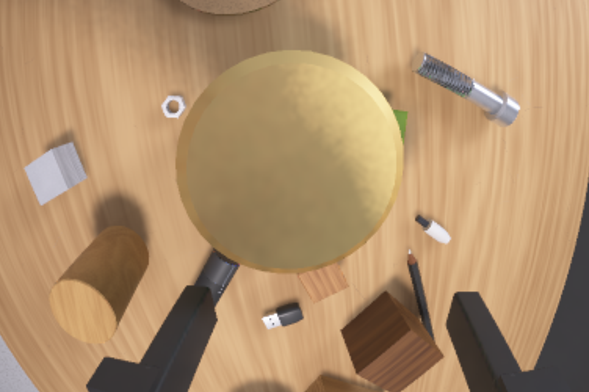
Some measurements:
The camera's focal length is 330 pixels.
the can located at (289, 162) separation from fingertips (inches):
2.6
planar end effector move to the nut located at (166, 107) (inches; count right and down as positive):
[-3.9, -3.0]
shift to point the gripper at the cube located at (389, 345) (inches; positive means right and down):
[1.6, 3.3]
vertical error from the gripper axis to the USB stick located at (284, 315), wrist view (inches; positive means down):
3.0
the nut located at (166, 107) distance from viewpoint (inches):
6.7
